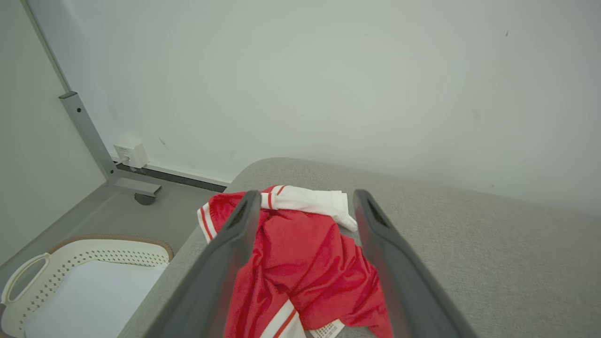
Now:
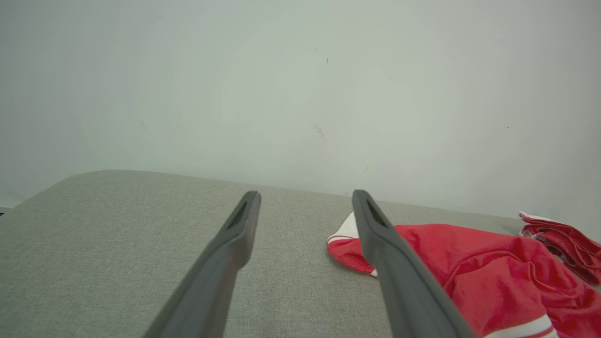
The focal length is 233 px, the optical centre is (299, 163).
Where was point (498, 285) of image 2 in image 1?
moved
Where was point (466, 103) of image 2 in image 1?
out of view
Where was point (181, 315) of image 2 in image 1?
on the gripper
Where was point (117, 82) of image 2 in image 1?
[274, 74]
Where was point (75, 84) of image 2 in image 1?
[239, 77]
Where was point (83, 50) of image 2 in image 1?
[247, 46]
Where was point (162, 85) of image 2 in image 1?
[314, 74]
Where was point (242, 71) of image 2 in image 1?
[397, 55]
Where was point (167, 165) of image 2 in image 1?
[310, 147]
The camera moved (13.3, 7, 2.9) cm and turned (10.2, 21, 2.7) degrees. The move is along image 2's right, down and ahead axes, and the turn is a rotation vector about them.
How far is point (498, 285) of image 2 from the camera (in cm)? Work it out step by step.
Match in image 1: it moved, so can't triangulate
Depth by eye ≈ 19.6 cm
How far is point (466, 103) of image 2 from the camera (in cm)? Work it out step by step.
Match in image 1: out of view, so can't triangulate
Depth by eye ≈ 60.4 cm
